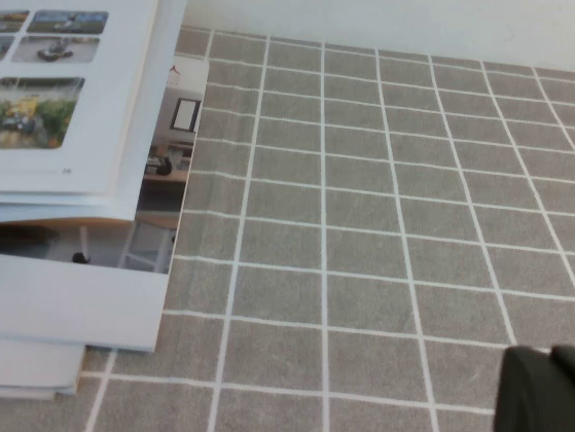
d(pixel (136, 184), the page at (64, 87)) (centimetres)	6.4
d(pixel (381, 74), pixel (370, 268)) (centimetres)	22.5
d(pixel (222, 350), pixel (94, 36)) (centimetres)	17.5
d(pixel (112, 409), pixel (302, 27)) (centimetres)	36.9
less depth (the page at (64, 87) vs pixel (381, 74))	page at (64, 87)
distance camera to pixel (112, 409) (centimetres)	25.3
